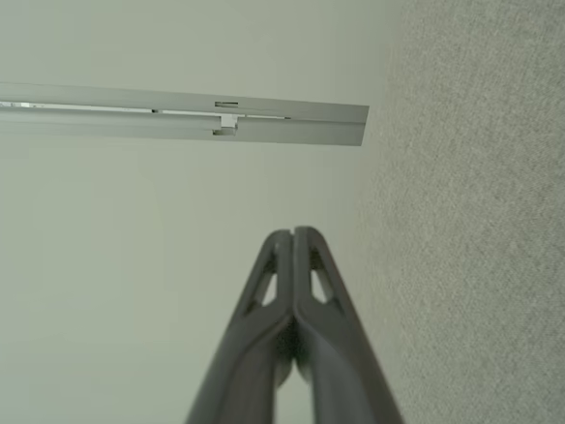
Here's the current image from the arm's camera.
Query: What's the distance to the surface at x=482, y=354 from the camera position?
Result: 0.229 m
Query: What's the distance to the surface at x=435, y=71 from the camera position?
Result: 0.292 m
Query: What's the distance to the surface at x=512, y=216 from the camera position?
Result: 0.209 m
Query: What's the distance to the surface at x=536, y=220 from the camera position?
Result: 0.194 m
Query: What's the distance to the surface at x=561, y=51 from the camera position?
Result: 0.183 m
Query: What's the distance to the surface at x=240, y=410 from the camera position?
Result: 0.065 m
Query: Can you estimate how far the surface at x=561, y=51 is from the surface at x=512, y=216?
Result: 0.069 m
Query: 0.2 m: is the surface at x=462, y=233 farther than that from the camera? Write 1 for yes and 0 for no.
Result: 1
